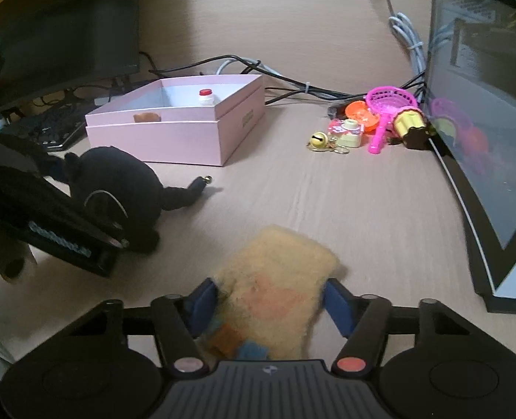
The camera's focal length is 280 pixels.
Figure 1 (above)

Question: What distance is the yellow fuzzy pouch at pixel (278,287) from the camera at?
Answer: 13.8 centimeters.

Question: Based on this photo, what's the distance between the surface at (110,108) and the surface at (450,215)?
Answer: 45.1 centimeters.

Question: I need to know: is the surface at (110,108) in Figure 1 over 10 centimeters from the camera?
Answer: Yes.

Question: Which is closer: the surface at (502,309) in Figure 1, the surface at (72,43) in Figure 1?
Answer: The surface at (502,309) in Figure 1.

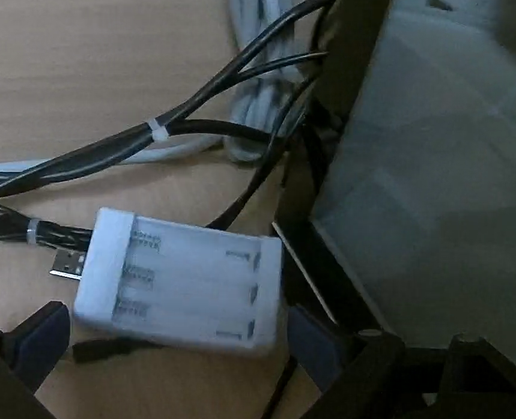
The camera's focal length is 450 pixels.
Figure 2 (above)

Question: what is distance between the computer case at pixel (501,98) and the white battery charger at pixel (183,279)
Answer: 13.1 centimeters.

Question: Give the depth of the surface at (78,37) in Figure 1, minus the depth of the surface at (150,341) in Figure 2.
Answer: 26.6 centimeters.

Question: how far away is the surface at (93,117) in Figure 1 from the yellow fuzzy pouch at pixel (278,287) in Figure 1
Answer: 32.3 centimeters.

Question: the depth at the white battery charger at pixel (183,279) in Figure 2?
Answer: 17.3 centimeters.

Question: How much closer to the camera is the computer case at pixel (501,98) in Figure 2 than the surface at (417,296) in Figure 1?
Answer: 4.3 centimeters.

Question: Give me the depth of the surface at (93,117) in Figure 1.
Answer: 30.2 centimeters.

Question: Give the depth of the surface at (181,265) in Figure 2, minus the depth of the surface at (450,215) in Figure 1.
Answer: -4.9 centimeters.

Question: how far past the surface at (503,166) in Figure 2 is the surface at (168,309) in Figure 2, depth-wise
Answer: 5.8 centimeters.

